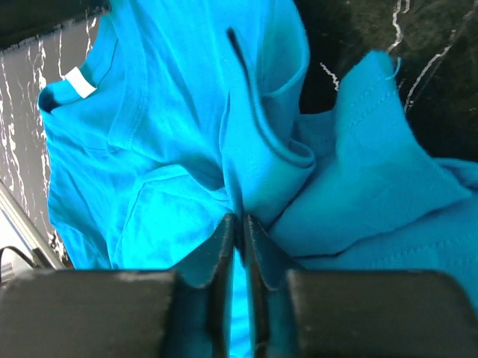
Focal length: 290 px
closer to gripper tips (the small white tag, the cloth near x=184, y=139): The cloth
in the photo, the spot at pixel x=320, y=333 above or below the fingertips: Below
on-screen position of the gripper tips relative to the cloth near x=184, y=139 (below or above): Below
